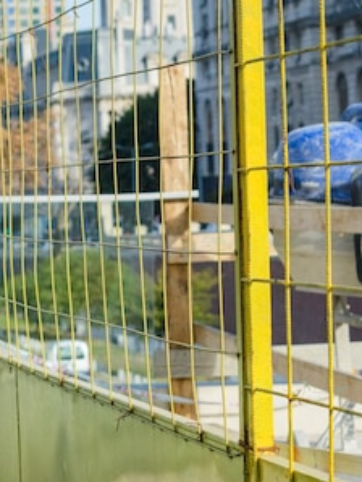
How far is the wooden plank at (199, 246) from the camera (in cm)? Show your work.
Opposite edges: (164, 251), (235, 247)
Physical size ~ 26.6 cm
Size in the image = sqrt((235 - 164)**2 + (251 - 247)**2) = 71 px
Focal length ~ 1620 px
Depth = focal length * physical size / size in the image = 1620 * 26.6 / 71 = 606.9 cm
